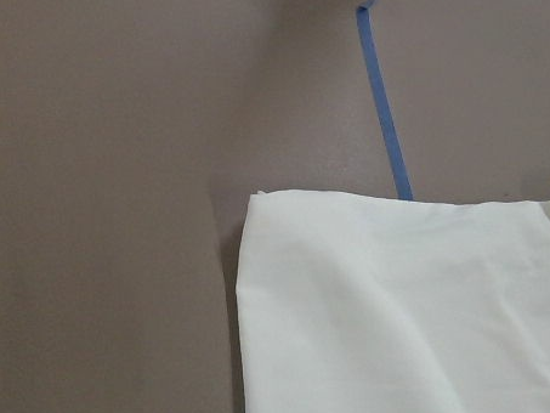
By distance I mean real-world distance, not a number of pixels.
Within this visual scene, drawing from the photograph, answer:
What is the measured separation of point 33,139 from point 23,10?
0.097 m

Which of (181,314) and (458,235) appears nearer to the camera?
(181,314)

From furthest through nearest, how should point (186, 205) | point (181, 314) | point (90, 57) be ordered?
point (90, 57) → point (186, 205) → point (181, 314)

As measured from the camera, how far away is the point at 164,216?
1.062ft

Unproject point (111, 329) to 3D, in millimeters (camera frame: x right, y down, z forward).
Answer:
(-85, 64, 290)

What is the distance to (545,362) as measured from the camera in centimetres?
33.2

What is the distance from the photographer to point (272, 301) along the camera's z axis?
1.024 feet

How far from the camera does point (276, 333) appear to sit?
306mm

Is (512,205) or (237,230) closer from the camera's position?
(237,230)

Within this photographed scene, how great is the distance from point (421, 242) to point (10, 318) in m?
0.239

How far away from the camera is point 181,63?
14.59 inches

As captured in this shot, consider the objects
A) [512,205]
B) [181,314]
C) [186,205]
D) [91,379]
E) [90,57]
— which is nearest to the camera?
[91,379]

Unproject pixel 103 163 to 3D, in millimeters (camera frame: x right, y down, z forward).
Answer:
(-100, -25, 328)

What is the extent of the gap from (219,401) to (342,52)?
253mm

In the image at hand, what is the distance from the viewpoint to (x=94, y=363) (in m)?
0.281

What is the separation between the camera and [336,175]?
1.195 feet

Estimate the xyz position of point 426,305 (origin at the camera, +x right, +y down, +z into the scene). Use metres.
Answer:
(0.089, 0.058, 0.336)

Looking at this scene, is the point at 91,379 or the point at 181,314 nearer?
the point at 91,379

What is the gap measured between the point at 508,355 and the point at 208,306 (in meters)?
0.174

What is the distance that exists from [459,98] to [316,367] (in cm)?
22.7

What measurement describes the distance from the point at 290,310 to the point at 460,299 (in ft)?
0.355

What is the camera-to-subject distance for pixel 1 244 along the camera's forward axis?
11.59 inches

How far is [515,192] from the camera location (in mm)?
392
